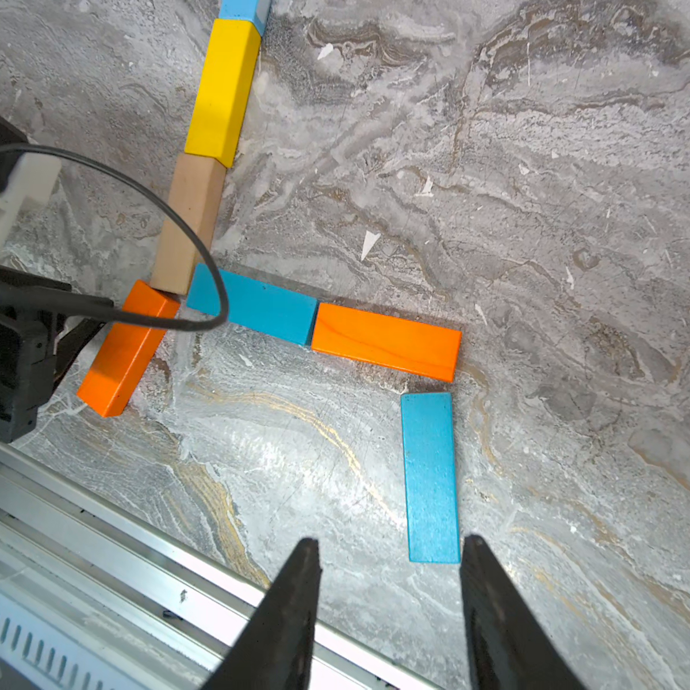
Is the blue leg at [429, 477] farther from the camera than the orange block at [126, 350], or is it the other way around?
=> orange block
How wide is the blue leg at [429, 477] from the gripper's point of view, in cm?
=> 3.0
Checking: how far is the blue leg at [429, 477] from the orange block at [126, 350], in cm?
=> 22.1
